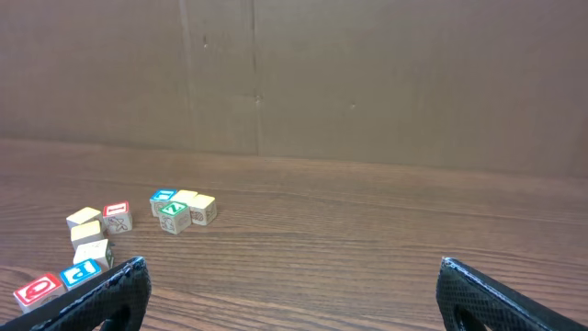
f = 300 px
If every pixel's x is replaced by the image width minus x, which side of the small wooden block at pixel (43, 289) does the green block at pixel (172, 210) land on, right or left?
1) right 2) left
2
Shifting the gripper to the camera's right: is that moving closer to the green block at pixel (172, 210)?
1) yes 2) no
2
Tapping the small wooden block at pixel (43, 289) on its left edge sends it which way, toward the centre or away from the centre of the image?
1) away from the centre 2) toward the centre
2
